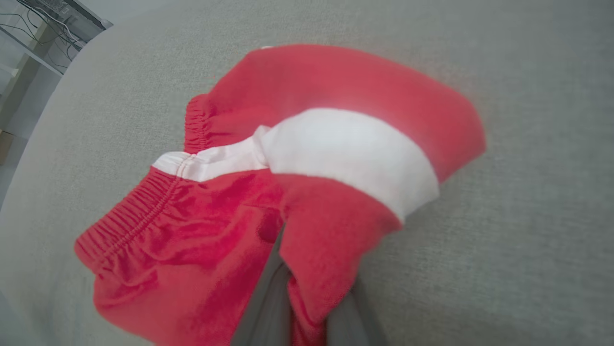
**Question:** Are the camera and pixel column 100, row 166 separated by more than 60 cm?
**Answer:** No.

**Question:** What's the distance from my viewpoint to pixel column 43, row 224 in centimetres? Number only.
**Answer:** 26

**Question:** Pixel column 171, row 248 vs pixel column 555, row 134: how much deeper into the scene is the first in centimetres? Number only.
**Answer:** 4

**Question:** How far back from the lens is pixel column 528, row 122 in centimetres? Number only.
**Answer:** 11

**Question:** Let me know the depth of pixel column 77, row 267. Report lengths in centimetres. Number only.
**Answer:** 21

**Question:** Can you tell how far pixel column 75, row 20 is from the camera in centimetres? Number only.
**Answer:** 95

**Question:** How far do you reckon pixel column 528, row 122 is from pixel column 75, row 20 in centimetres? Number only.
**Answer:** 151

